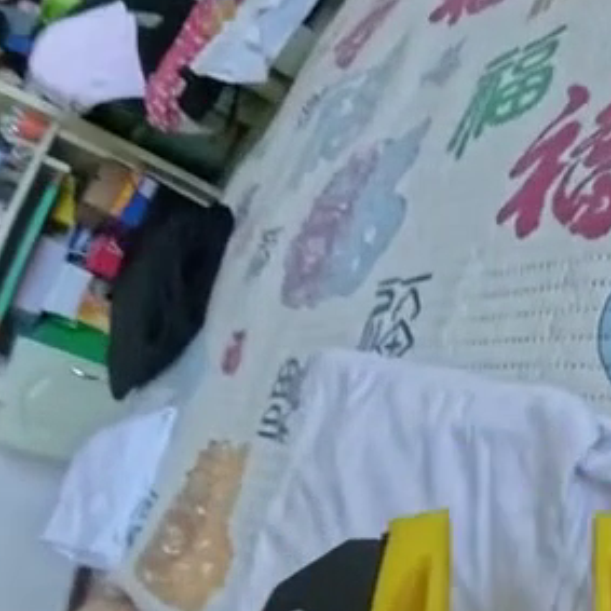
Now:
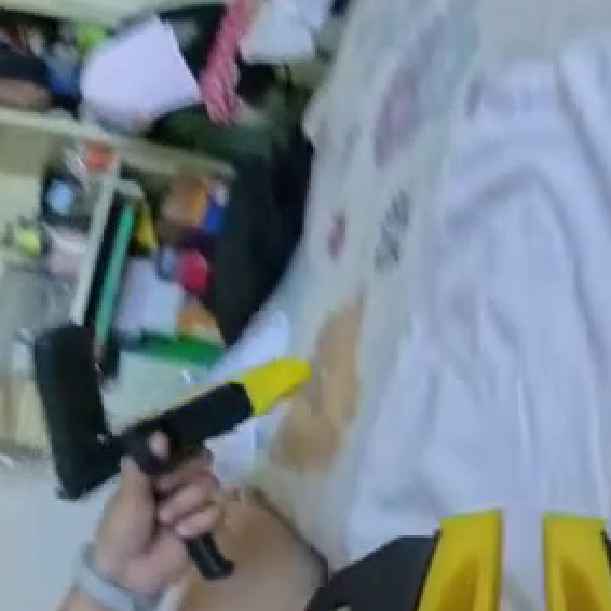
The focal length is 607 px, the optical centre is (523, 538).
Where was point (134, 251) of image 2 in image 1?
[50, 228]
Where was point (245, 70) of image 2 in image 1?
[192, 82]
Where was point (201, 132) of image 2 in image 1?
[138, 127]
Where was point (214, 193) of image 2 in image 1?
[141, 185]
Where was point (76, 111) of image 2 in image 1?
[23, 76]
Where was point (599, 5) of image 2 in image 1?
[521, 274]
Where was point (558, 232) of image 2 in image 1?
hidden
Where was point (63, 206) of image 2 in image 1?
out of view
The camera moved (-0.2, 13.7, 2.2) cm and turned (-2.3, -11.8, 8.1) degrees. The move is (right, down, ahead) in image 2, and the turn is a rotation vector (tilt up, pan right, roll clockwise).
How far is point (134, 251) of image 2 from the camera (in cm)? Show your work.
In image 1: (50, 228)
Lens distortion: too large to triangulate
Depth ≈ 198.2 cm
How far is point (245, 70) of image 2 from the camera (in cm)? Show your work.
In image 1: (192, 82)
Lens distortion: too large to triangulate
Depth ≈ 107.7 cm
